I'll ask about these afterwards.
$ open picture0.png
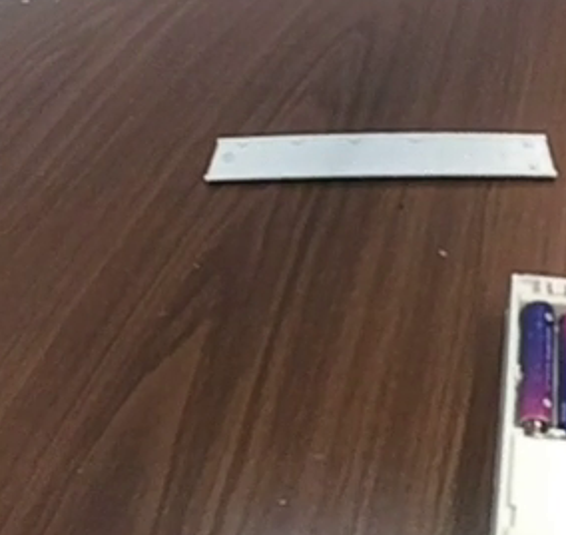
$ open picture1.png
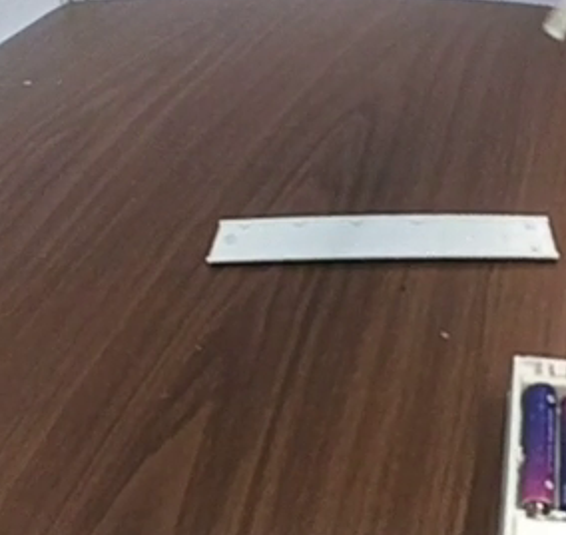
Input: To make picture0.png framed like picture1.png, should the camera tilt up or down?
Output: up
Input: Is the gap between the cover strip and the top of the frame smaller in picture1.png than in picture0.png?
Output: no
